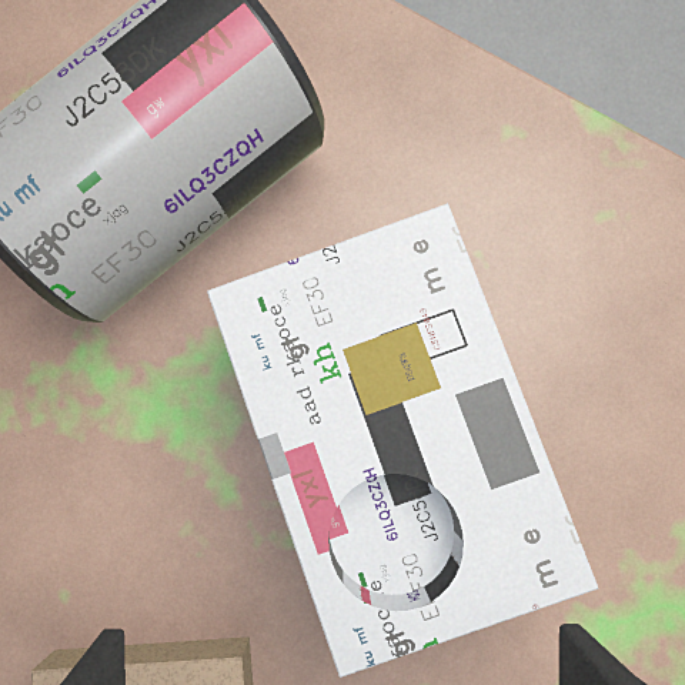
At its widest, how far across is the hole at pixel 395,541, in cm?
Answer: roughly 4cm
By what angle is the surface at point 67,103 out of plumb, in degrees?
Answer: roughly 77 deg
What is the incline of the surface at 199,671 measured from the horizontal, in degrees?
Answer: roughly 0 deg
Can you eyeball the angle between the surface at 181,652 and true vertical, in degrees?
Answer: roughly 0 deg
